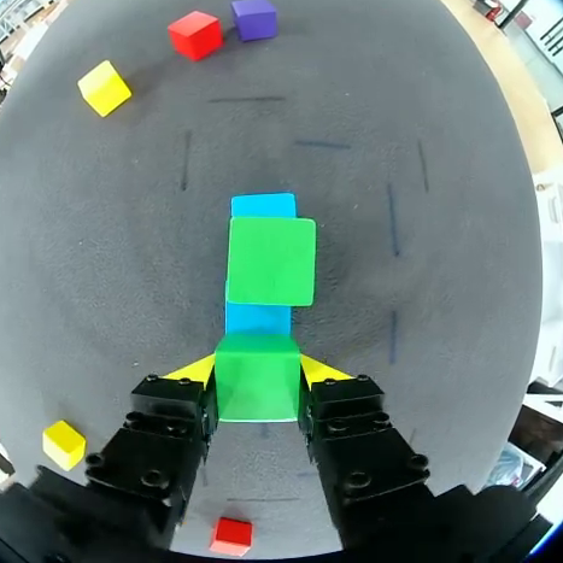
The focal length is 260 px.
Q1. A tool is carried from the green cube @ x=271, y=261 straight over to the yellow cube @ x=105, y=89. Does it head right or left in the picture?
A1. left

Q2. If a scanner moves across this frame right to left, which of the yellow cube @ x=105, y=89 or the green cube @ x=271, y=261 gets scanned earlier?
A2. the green cube

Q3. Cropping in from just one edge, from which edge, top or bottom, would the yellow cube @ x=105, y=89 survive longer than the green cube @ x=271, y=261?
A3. bottom

